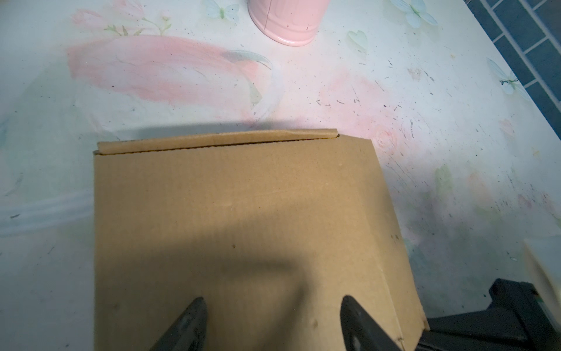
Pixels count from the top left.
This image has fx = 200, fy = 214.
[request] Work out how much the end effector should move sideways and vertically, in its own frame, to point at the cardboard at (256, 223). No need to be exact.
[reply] Move the gripper 1 centimeter to the left and 2 centimeters up.
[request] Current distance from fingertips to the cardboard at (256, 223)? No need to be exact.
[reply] I estimate 4 centimeters.
